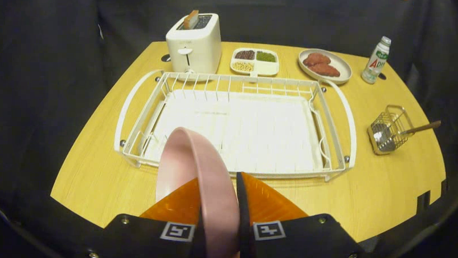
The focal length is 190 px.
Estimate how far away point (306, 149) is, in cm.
35.3
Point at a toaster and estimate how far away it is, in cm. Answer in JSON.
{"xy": [195, 41], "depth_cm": 43.3}
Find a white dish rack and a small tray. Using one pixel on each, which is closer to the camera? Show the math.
White dish rack: pixel (260, 116), depth ≈ 43.3 cm
Small tray: pixel (263, 67), depth ≈ 58.2 cm
Comparison: 43.3 < 58.2
Answer: white dish rack
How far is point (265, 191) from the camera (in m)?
0.107
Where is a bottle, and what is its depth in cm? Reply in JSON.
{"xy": [379, 56], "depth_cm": 45.9}
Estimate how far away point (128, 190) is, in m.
0.283
